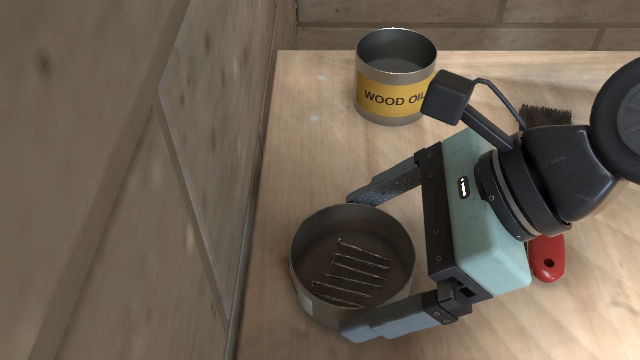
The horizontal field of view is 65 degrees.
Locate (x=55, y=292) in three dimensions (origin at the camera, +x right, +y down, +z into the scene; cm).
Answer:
(-7.3, 3.1, 14.0)

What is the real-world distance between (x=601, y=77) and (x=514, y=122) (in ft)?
0.492

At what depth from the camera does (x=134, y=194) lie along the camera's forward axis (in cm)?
19.2

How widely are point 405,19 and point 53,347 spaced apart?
103.7 cm

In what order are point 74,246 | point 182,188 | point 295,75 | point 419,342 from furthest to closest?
point 295,75 > point 419,342 > point 182,188 > point 74,246

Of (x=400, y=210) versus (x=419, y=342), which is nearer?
(x=419, y=342)

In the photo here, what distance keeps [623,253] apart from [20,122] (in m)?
0.474

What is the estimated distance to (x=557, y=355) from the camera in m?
0.383

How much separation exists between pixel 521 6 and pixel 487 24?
7.3 cm

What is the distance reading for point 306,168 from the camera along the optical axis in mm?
517

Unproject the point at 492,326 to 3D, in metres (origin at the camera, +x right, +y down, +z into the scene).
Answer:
(0.136, 0.115, 0.399)

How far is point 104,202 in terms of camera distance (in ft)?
0.559

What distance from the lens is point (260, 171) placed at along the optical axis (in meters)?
0.545

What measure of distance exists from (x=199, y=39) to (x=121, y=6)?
0.350 feet

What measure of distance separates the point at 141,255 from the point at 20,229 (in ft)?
0.261

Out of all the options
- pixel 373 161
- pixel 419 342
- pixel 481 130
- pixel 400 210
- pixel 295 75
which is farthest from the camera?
pixel 295 75

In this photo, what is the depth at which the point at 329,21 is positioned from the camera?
3.527 ft

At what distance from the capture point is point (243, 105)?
1.405ft

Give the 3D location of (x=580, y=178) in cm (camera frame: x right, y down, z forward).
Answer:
(14.4, -0.1, 28.1)

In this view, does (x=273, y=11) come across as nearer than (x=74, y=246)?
No

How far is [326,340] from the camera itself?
1.289 feet

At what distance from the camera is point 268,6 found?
595 millimetres

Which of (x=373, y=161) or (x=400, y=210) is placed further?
(x=373, y=161)
